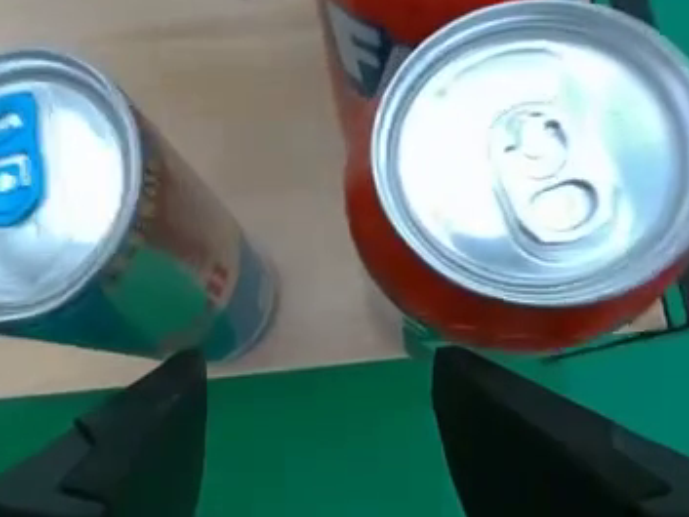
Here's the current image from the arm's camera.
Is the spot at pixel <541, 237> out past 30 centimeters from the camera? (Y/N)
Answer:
N.
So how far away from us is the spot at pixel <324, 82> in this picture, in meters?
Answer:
Approximately 0.255 meters.
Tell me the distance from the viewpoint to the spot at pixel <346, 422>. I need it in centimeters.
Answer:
Approximately 36.5 centimeters.
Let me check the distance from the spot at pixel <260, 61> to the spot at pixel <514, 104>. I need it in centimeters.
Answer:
It comes to 16.9 centimeters.
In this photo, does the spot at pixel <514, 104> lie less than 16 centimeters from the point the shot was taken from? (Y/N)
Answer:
Y.
